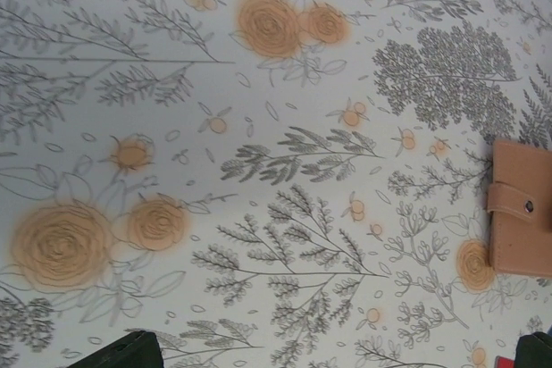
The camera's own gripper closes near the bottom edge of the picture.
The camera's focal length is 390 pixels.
The camera is separated from the card holder @ (526, 189) by 303mm.
The TCP must translate sideways to align with the card holder @ (526, 189), by 148mm to the right.
